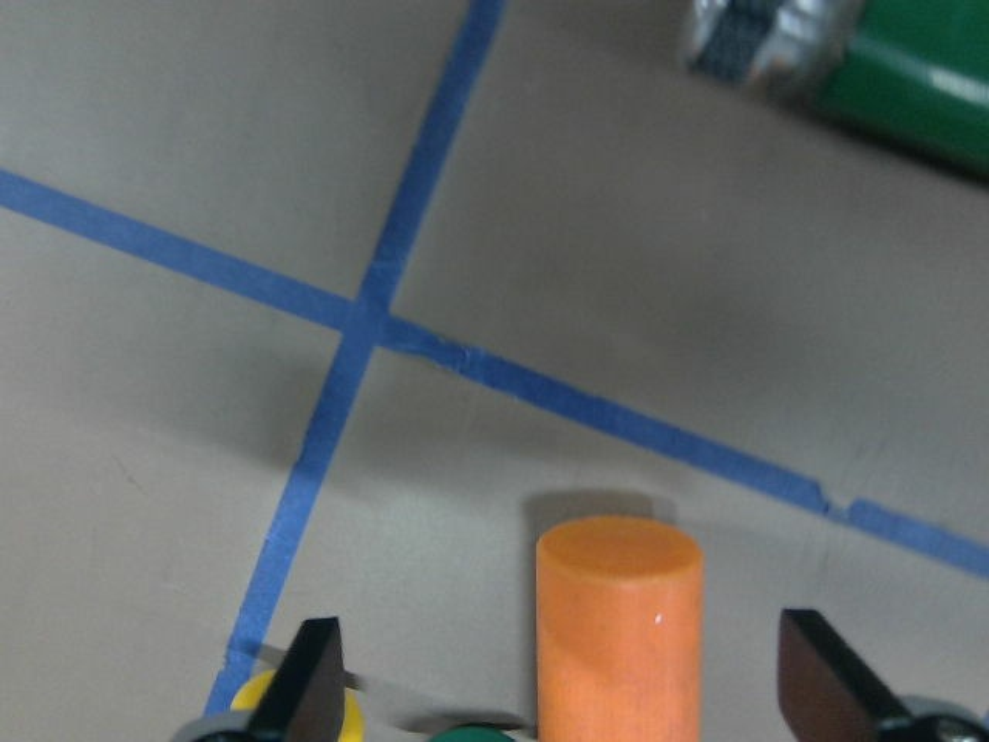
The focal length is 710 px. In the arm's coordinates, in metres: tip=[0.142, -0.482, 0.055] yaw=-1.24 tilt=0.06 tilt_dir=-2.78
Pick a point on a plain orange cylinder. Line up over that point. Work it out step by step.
Plain orange cylinder: at (618, 620)
Spot straight below the gripper: (541, 549)
Offset right in the image ≈ 0.020 m
Offset up in the image ≈ -0.015 m
Image right, in the arm's axes = (cos(yaw), sin(yaw)) = (cos(-1.24), sin(-1.24)) = (0.325, -0.946)
Image up, in the arm's axes = (-sin(yaw), cos(yaw)) = (0.946, 0.325)
Move = offset right * image right + offset up * image up = 0.020 * (0.325, -0.946) + (-0.015) * (0.946, 0.325) = (-0.008, -0.024) m
Goal = tip + move = (0.142, -0.482) + (-0.008, -0.024) = (0.134, -0.506) m
Length of the move = sqrt((-0.008)^2 + (-0.024)^2) = 0.025 m
Lined up already (within 0.02 m)? 0.025 >= 0.02, so no
